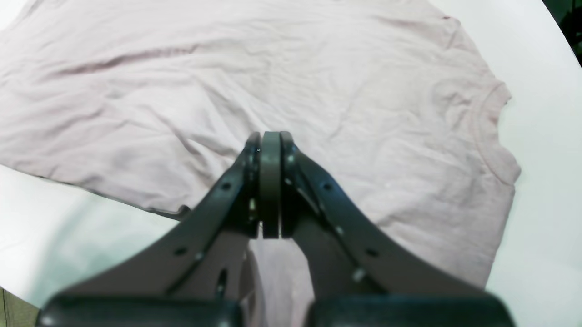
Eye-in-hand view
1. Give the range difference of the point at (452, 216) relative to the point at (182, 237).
16.1 centimeters
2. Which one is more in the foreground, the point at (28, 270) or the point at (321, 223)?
the point at (321, 223)
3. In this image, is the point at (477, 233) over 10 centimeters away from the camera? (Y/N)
Y
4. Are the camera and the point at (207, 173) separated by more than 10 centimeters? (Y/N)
Y
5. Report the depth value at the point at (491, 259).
21.1 centimeters
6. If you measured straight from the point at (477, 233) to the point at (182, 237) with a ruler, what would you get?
25.4 centimeters
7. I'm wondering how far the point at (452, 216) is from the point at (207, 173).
22.4 centimeters
